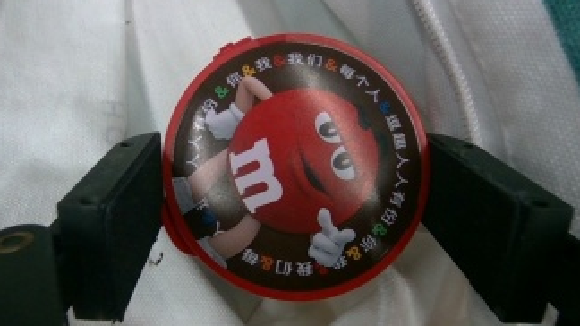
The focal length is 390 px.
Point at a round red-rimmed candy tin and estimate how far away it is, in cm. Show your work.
Position in the image: (296, 176)
Endpoints: (296, 34), (296, 300)
Apparent span = 300 - 34 = 266 px
Physical span ≈ 6.3 cm
Distance from the camera = focal length * physical span / apparent span = 390 * 6.3 / 266 = 9.2 cm
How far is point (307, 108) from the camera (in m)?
0.093
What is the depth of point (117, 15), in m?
0.167
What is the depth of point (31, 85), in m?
0.149
